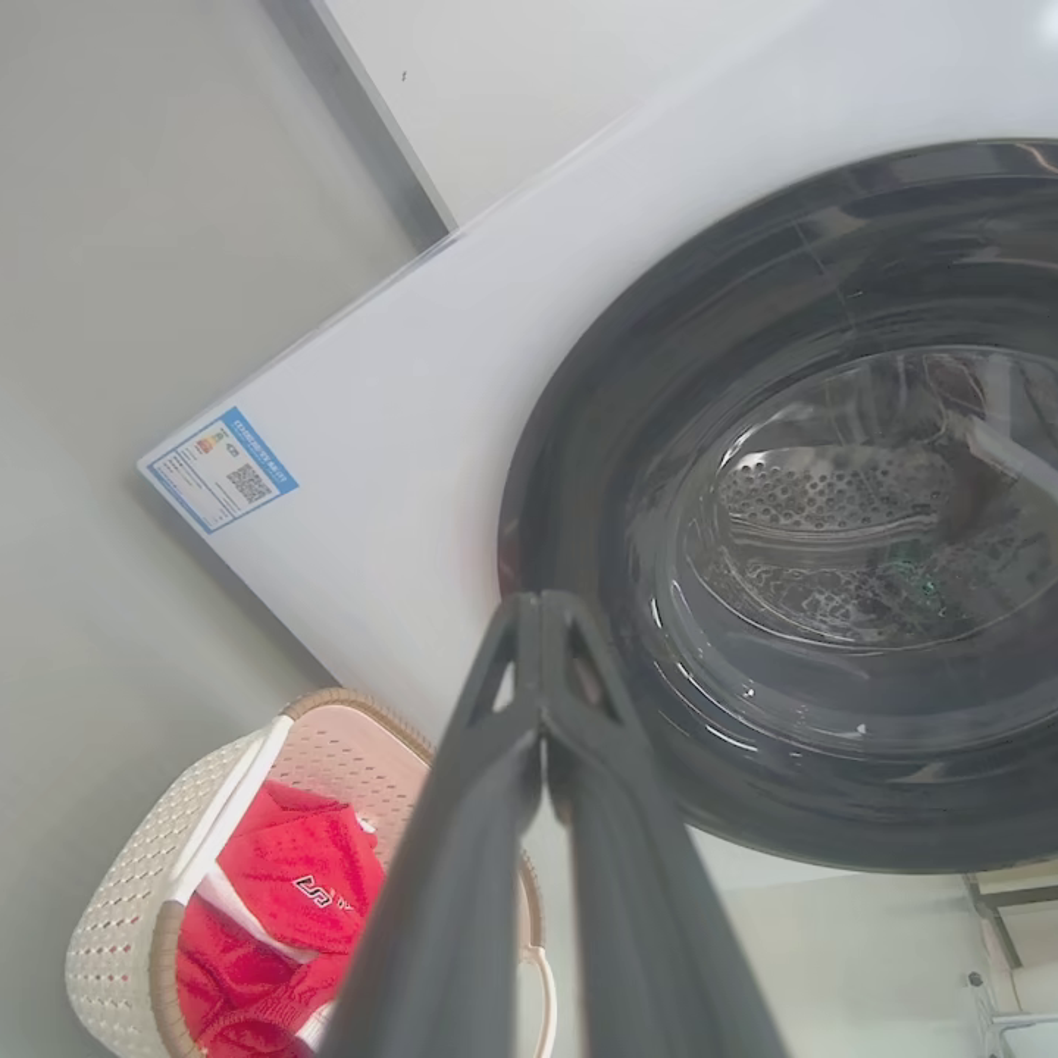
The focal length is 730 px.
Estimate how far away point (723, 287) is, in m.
0.353
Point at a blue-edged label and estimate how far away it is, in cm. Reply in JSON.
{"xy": [224, 475], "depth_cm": 53.6}
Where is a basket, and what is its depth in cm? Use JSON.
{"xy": [335, 747], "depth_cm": 53.7}
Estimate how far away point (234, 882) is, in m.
0.469
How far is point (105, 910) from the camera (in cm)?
40.6
